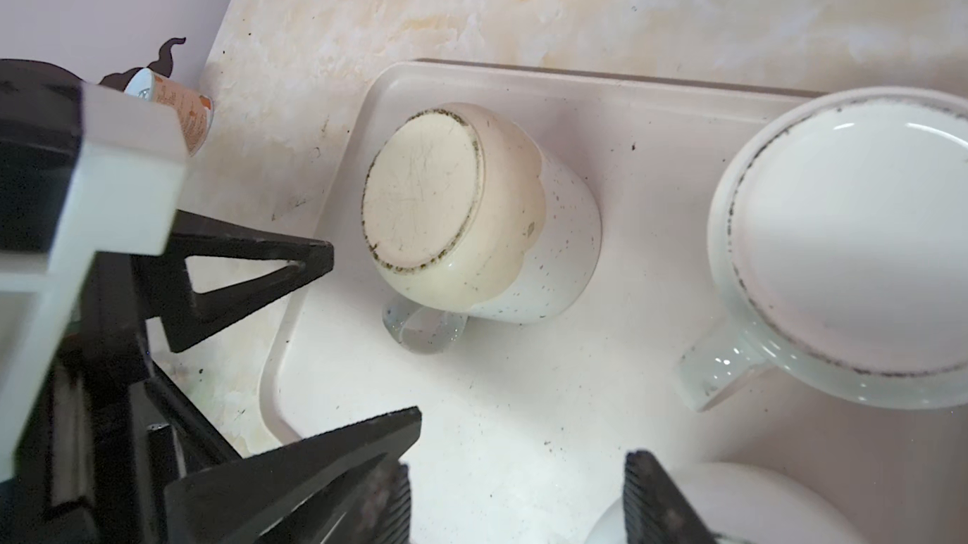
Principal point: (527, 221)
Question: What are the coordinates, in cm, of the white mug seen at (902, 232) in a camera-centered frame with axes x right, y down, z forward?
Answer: (10.0, 0.5, 12.1)

